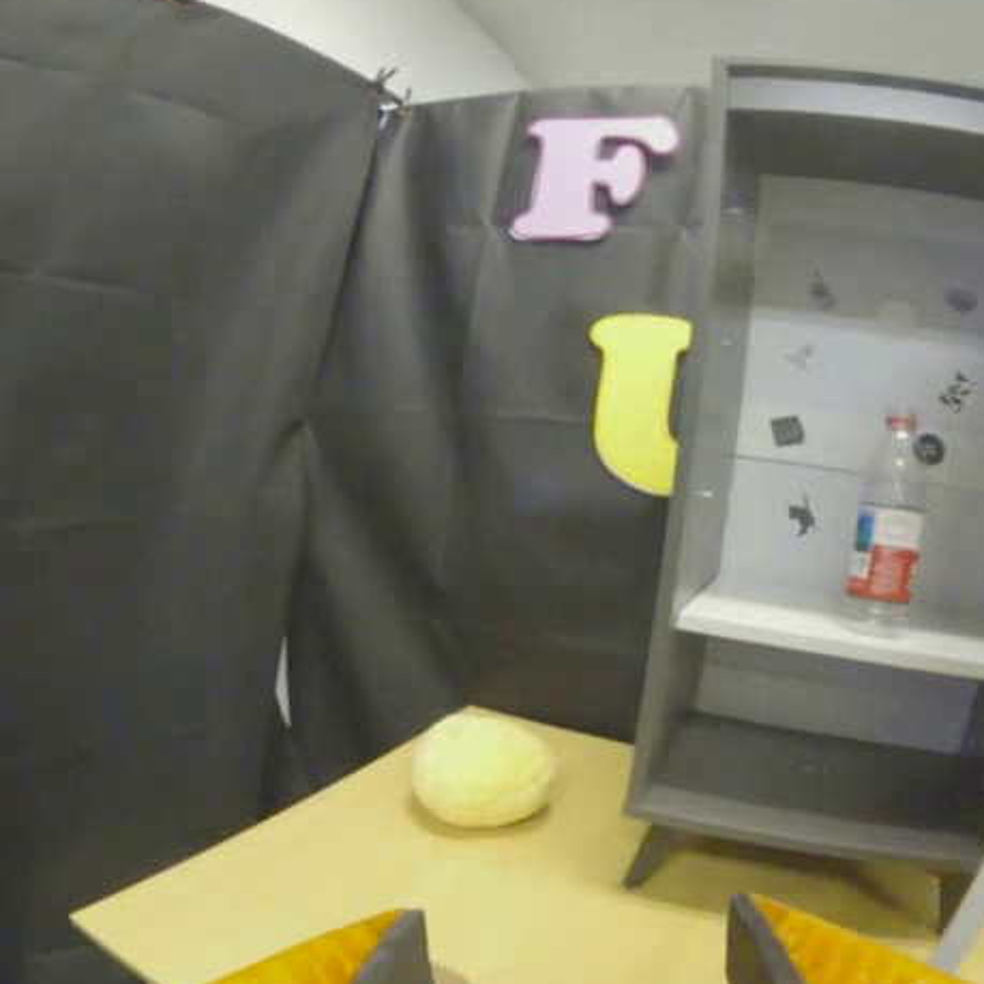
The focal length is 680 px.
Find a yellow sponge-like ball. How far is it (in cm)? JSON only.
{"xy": [483, 764], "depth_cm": 77.1}
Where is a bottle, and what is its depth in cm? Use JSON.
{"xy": [892, 496], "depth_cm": 58.6}
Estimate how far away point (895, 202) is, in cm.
72.2
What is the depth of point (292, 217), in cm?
102.7
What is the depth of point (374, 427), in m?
1.143
